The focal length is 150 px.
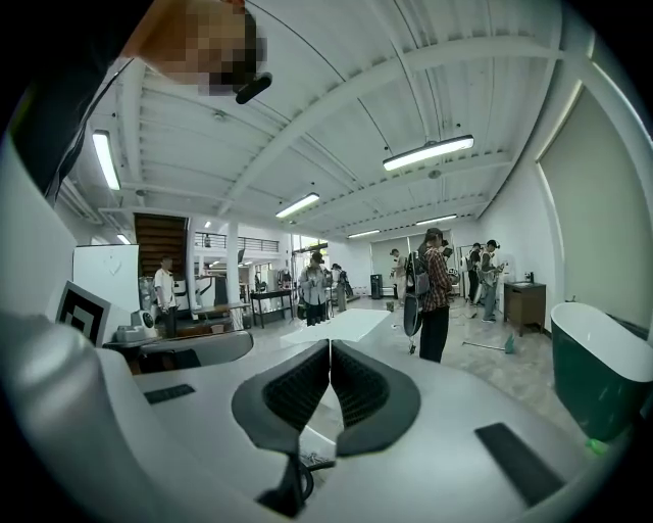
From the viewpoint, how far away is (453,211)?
344.5 centimetres

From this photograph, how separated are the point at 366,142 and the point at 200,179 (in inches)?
106.95

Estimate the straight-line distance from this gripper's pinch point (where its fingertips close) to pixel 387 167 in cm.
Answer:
231.1

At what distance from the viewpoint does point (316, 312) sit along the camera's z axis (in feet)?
7.815

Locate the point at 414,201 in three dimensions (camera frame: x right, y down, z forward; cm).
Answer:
(222.3, -165.4, 357.7)

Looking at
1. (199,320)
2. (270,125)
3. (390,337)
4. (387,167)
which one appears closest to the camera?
(270,125)

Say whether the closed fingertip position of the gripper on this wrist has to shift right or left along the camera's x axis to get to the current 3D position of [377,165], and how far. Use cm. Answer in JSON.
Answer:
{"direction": "right", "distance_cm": 79.2}

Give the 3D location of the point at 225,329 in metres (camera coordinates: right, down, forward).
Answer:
(-2.371, 1.474, 2.992)

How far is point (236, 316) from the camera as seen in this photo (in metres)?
3.202

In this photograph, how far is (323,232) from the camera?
16.969 feet

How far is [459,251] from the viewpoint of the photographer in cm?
409.1

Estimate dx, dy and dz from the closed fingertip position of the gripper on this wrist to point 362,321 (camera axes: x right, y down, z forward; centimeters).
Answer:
(44.5, 69.6, 185.5)

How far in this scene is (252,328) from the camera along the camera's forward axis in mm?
3438

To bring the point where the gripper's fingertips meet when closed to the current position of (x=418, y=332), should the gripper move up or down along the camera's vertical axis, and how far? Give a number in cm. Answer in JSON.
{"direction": "down", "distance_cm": 122.8}

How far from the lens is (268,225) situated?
13.281 ft

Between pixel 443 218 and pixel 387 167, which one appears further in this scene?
pixel 443 218

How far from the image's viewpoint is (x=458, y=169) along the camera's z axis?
1855mm

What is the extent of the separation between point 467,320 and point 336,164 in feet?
13.199

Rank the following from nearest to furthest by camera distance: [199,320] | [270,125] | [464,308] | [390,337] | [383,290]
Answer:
1. [270,125]
2. [390,337]
3. [199,320]
4. [464,308]
5. [383,290]

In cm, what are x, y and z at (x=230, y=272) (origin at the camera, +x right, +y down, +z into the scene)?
(-236.4, 17.3, 329.0)

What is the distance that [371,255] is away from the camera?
5.220 m

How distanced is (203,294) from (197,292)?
0.512 feet

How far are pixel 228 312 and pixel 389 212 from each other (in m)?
5.229

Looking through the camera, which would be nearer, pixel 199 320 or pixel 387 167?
pixel 387 167

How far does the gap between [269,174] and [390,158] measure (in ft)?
6.176

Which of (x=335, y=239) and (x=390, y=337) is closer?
(x=390, y=337)

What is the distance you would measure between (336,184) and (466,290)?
210.23 inches
